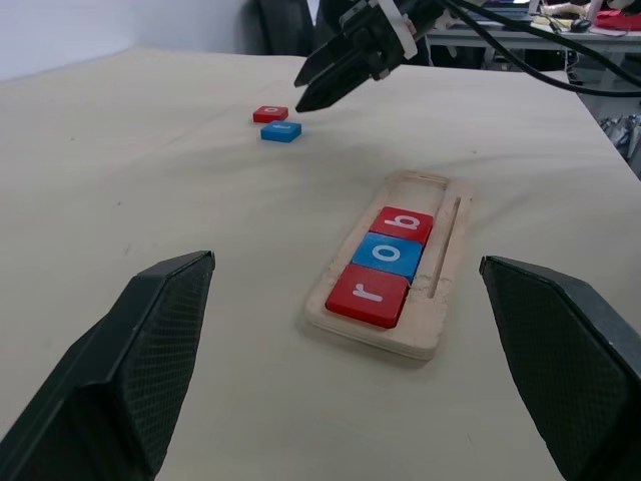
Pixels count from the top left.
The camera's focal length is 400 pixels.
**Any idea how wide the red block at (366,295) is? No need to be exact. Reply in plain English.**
Something like 31 millimetres.

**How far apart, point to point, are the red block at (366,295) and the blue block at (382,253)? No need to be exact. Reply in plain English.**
My estimate is 38 millimetres.

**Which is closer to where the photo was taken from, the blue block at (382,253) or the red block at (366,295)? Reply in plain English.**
Should be the red block.

